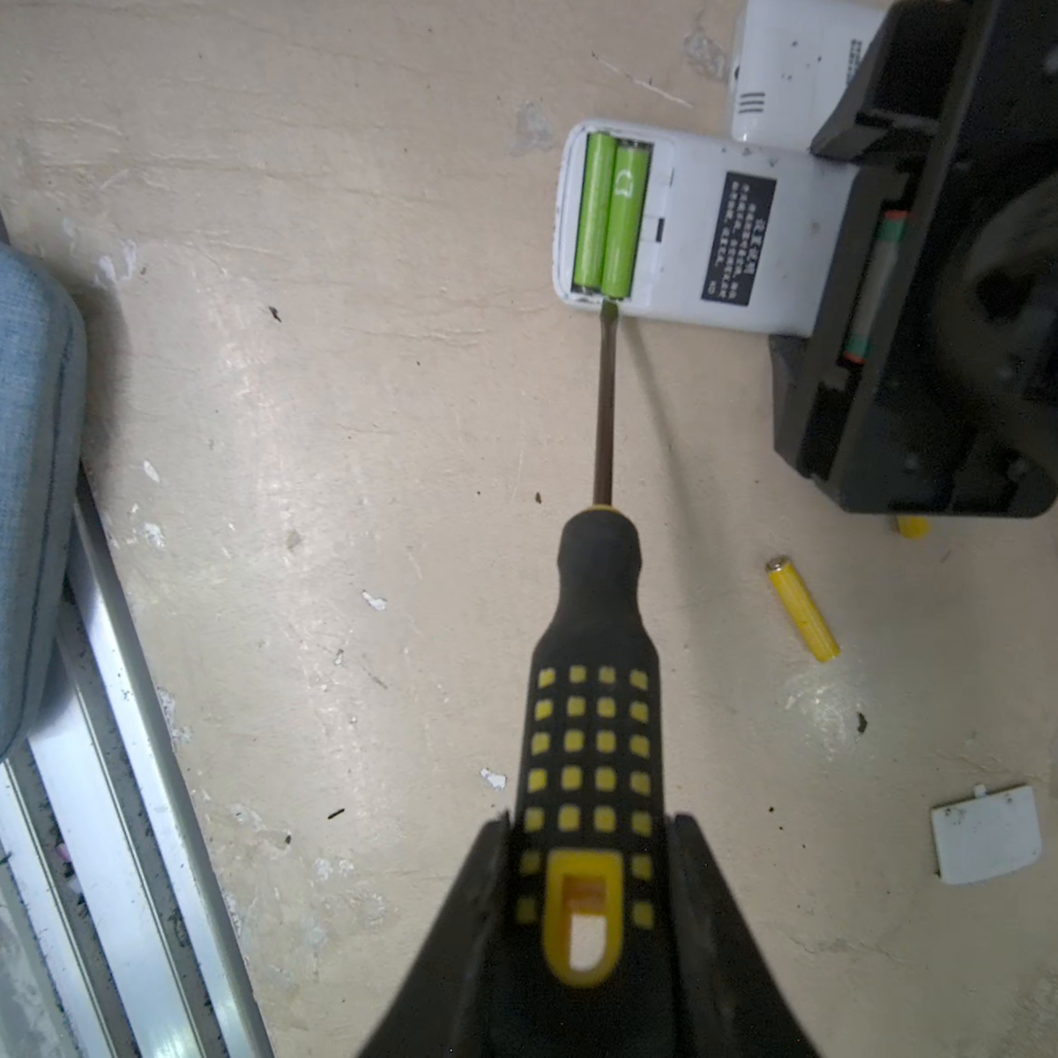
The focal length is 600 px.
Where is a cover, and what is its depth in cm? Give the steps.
Location: (986, 834)
Edge pixels: (980, 785), (992, 878)
Size in the image = sqrt((992 - 980)**2 + (878 - 785)**2) = 94 px
True size ~ 4.0 cm
Distance from the camera = focal length * true size / size in the image = 600 * 4.0 / 94 = 25.5 cm
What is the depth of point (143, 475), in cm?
20.8
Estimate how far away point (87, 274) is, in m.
0.199
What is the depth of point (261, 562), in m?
0.216
